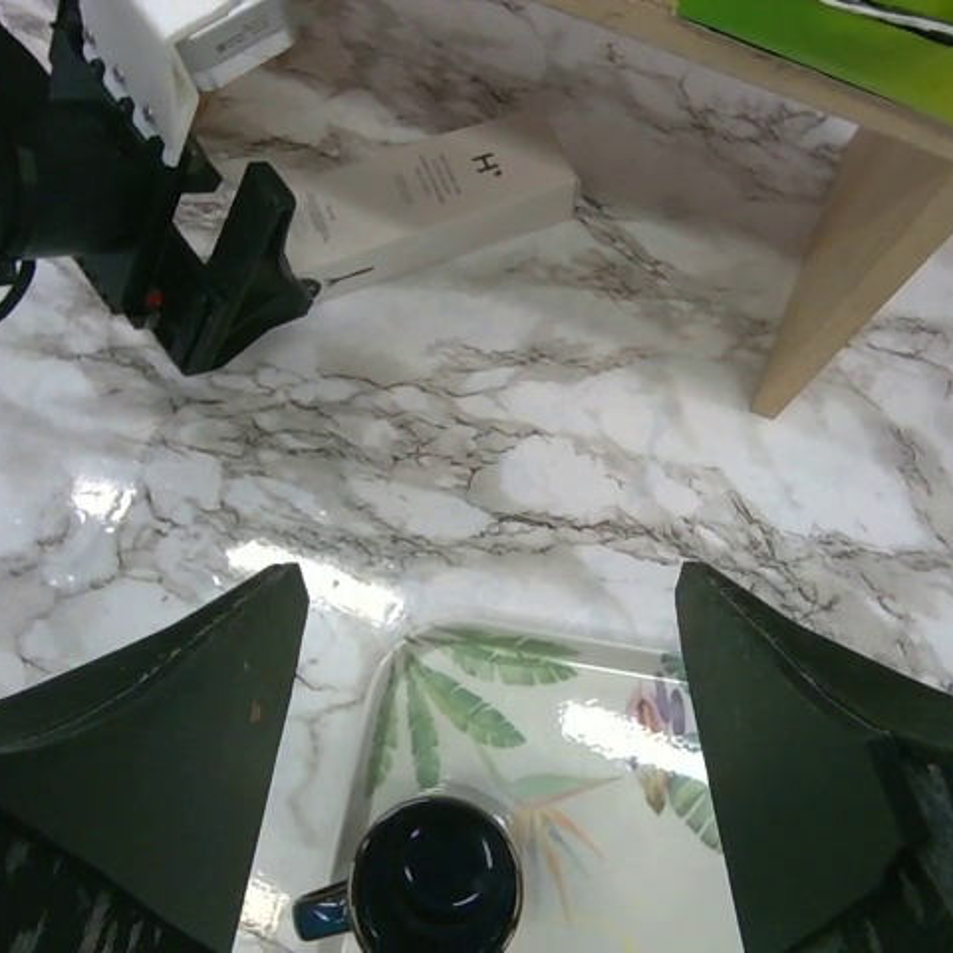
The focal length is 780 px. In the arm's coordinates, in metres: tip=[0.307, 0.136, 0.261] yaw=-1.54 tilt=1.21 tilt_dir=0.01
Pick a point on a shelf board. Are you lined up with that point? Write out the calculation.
Shelf board: pixel (676, 34)
Going straight down, the gripper lands at: (483, 690)
Gap right in the image ≈ 0.059 m
Gap up in the image ≈ 0.181 m
Image right, in the arm's axes = (cos(yaw), sin(yaw)) = (cos(-1.54), sin(-1.54)) = (0.031, -1.000)
Image up, in the arm's axes = (-sin(yaw), cos(yaw)) = (1.000, 0.031)
Move = gap right · image right + gap up · image up = 0.059 · (0.031, -1.000) + 0.181 · (1.000, 0.031) = (0.183, -0.053) m
Target = tip + move = (0.307, 0.136) + (0.183, -0.053) = (0.490, 0.083) m
Length of the move = √(0.183² + (-0.053)²) = 0.191 m
Lined up (within 0.02 m)? 0.191 ≥ 0.02, so no
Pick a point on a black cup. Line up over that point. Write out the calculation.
Black cup: pixel (431, 884)
Going straight down, the gripper lands at: (483, 690)
Gap right in the image ≈ -0.019 m
Gap up in the image ≈ -0.076 m
Image right, in the arm's axes = (cos(yaw), sin(yaw)) = (cos(-1.54), sin(-1.54)) = (0.031, -1.000)
Image up, in the arm's axes = (-sin(yaw), cos(yaw)) = (1.000, 0.031)
Move = gap right · image right + gap up · image up = -0.019 · (0.031, -1.000) + (-0.076) · (1.000, 0.031) = (-0.077, 0.017) m
Target = tip + move = (0.307, 0.136) + (-0.077, 0.017) = (0.230, 0.153) m
Length of the move = √((-0.077)² + 0.017²) = 0.079 m
Lined up to begin with (within 0.02 m)? 0.079 ≥ 0.02, so no
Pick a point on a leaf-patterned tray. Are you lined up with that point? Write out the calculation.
Leaf-patterned tray: pixel (574, 733)
Going straight down, the gripper lands at: (483, 690)
Gap right in the image ≈ 0.043 m
Gap up in the image ≈ -0.020 m
Image right, in the arm's axes = (cos(yaw), sin(yaw)) = (cos(-1.54), sin(-1.54)) = (0.031, -1.000)
Image up, in the arm's axes = (-sin(yaw), cos(yaw)) = (1.000, 0.031)
Move = gap right · image right + gap up · image up = 0.043 · (0.031, -1.000) + (-0.020) · (1.000, 0.031) = (-0.019, -0.044) m
Target = tip + move = (0.307, 0.136) + (-0.019, -0.044) = (0.288, 0.092) m
Length of the move = √((-0.019)² + (-0.044)²) = 0.048 m
Lined up (within 0.02 m)? 0.048 ≥ 0.02, so no
